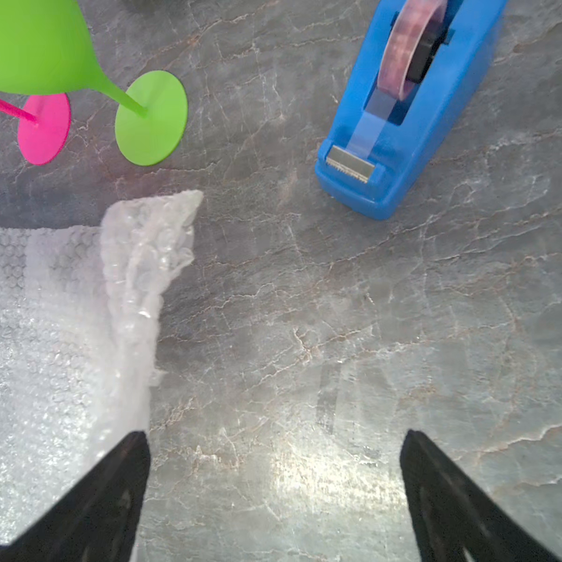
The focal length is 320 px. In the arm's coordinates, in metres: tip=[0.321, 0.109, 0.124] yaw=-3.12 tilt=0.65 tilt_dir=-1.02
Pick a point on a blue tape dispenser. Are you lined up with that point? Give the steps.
Blue tape dispenser: at (427, 51)
Spot straight below the gripper: (337, 374)
Gap right in the image ~ 0.051 m
Gap up in the image ~ 0.151 m
Image right, in the arm's axes = (cos(yaw), sin(yaw)) = (cos(-3.12), sin(-3.12)) = (-1.000, -0.022)
Image up, in the arm's axes = (-sin(yaw), cos(yaw)) = (0.022, -1.000)
Move = gap right * image right + gap up * image up = 0.051 * (-1.000, -0.022) + 0.151 * (0.022, -1.000) = (-0.048, -0.152) m
Target = tip + move = (0.321, 0.109) + (-0.048, -0.152) = (0.273, -0.043) m
Length of the move = sqrt((-0.048)**2 + (-0.152)**2) = 0.159 m
Lined up (within 0.02 m)? 0.159 >= 0.02, so no
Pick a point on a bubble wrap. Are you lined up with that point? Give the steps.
Bubble wrap: at (31, 367)
Spot straight below the gripper: (337, 374)
Gap right in the image ~ -0.290 m
Gap up in the image ~ -0.019 m (measured parallel to the ground, though from here the point appears above the landing spot)
Image right, in the arm's axes = (cos(yaw), sin(yaw)) = (cos(-3.12), sin(-3.12)) = (-1.000, -0.022)
Image up, in the arm's axes = (-sin(yaw), cos(yaw)) = (0.022, -1.000)
Move = gap right * image right + gap up * image up = -0.290 * (-1.000, -0.022) + (-0.019) * (0.022, -1.000) = (0.290, 0.025) m
Target = tip + move = (0.321, 0.109) + (0.290, 0.025) = (0.611, 0.134) m
Length of the move = sqrt(0.290**2 + 0.025**2) = 0.291 m
Lined up (within 0.02 m)? 0.291 >= 0.02, so no
